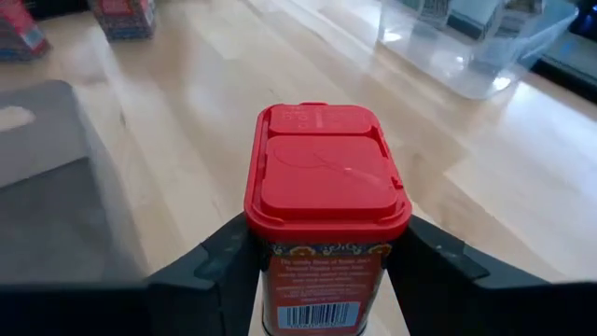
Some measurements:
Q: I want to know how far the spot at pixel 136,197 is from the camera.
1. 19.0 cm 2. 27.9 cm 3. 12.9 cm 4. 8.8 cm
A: 2. 27.9 cm
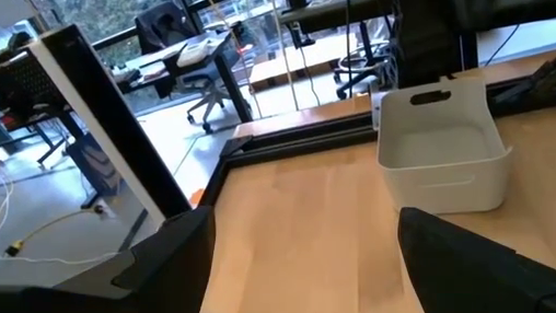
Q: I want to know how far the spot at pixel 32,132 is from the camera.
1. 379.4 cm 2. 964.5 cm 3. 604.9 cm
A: 1. 379.4 cm
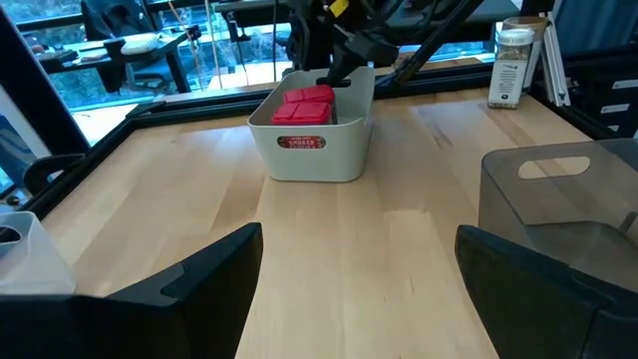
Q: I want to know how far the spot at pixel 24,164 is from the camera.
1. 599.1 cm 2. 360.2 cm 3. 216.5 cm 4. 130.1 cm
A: 3. 216.5 cm
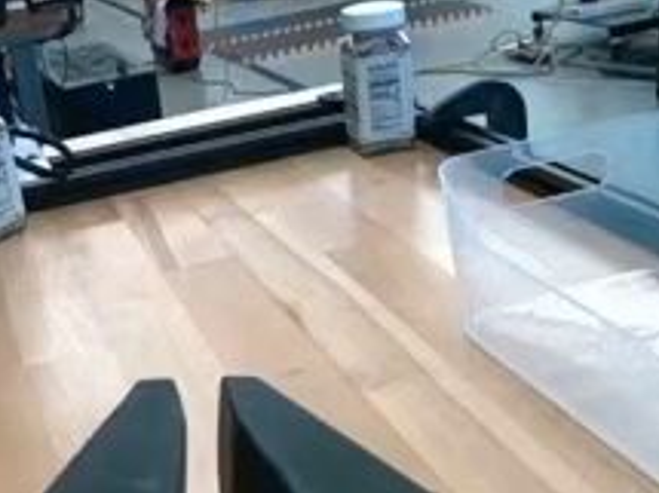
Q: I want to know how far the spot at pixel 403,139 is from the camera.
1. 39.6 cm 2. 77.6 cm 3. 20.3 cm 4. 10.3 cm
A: 2. 77.6 cm
